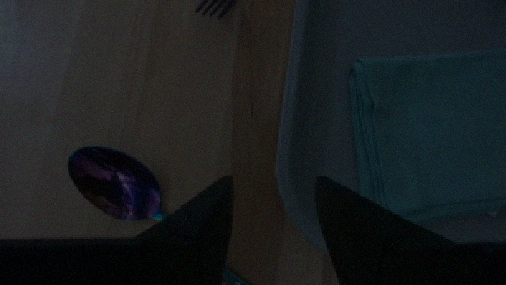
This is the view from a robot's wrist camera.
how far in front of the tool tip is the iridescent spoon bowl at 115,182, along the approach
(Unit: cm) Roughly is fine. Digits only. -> 5
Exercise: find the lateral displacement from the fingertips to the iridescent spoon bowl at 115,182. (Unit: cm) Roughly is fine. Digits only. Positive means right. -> -10
